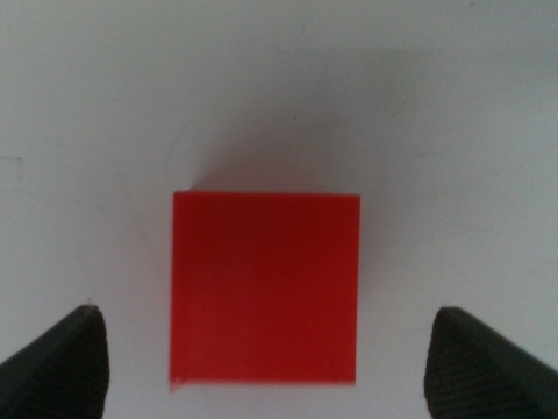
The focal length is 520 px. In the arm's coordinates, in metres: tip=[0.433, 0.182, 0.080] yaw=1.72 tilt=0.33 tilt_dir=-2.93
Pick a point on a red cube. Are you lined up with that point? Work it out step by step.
Red cube: at (265, 289)
Going straight down, the gripper lands at: (263, 321)
Gap right in the image ≈ 0.000 m
Gap up in the image ≈ 0.009 m
Image right, in the arm's axes = (cos(yaw), sin(yaw)) = (cos(1.72), sin(1.72)) = (-0.149, 0.989)
Image up, in the arm's axes = (-sin(yaw), cos(yaw)) = (-0.989, -0.149)
Move = gap right · image right + gap up · image up = 0.000 · (-0.149, 0.989) + 0.009 · (-0.989, -0.149) = (-0.009, -0.001) m
New position = tip + move = (0.433, 0.182) + (-0.009, -0.001) = (0.424, 0.181) m
Distance to move = √((-0.009)² + (-0.001)²) = 0.009 m
Lined up (within 0.02 m)? 0.009 < 0.02, so yes
